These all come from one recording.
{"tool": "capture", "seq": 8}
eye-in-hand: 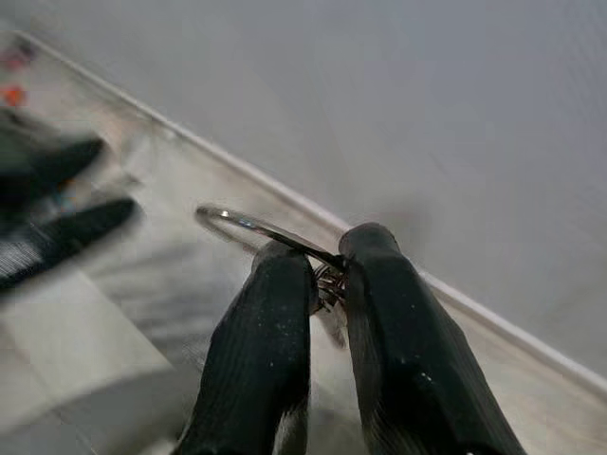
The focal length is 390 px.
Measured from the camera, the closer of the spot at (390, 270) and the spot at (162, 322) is the spot at (390, 270).
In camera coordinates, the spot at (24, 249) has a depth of 167 mm.
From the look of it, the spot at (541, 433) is 618 mm from the camera.
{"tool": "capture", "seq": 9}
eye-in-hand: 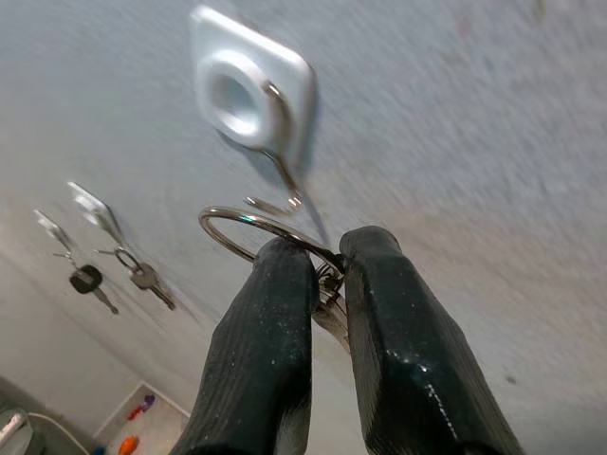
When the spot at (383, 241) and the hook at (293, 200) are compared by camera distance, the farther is the hook at (293, 200).
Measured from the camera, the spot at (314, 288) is 83 mm away.
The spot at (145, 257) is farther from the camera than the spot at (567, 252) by 227 mm.
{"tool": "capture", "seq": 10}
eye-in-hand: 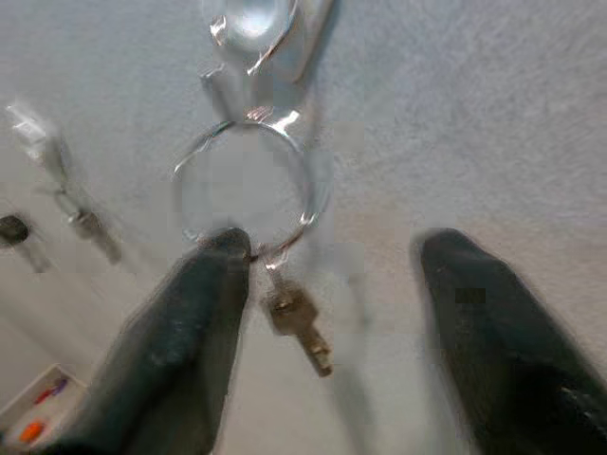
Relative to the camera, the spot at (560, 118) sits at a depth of 97 mm.
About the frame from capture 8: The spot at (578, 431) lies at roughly 602 mm from the camera.
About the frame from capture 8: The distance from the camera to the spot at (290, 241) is 93 mm.
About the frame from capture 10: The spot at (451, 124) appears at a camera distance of 113 mm.
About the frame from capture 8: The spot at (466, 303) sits 640 mm from the camera.
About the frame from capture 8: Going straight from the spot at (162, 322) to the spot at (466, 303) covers 671 mm.
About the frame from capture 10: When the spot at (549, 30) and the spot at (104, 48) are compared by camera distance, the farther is the spot at (104, 48).
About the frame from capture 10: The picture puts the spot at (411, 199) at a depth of 136 mm.
